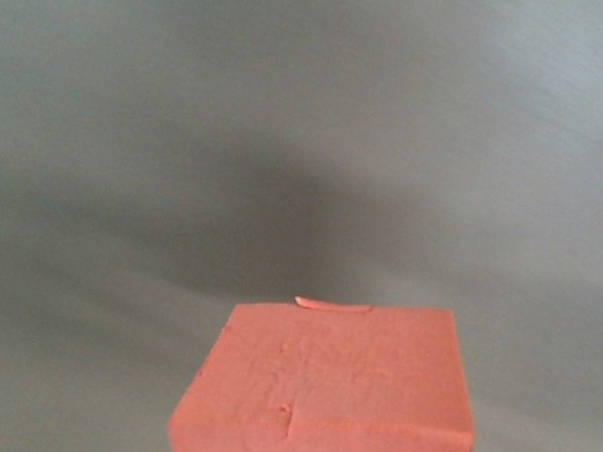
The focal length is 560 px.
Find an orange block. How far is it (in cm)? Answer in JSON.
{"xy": [320, 428], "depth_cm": 11.1}
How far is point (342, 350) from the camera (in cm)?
13.9
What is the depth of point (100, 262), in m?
0.277
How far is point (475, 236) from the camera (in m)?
0.255
